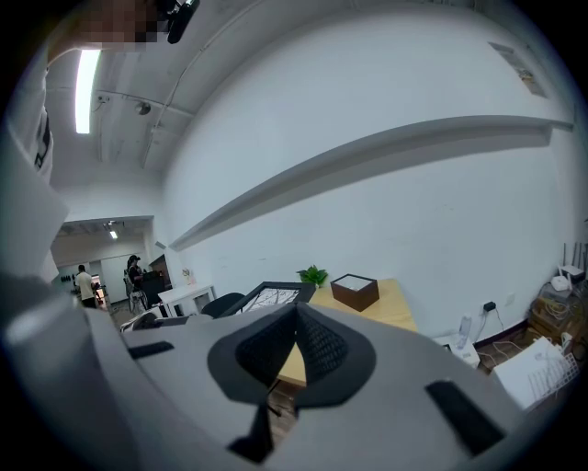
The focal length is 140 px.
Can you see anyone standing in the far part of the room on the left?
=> Yes, there are people in the background on the left.
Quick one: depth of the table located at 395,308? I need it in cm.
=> 46.2 cm.
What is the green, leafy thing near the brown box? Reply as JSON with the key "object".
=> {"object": "plant"}
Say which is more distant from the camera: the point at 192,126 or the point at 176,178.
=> The point at 176,178.
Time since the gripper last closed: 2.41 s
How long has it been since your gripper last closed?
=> 2.41 s
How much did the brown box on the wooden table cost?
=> Can't tell from the photo.
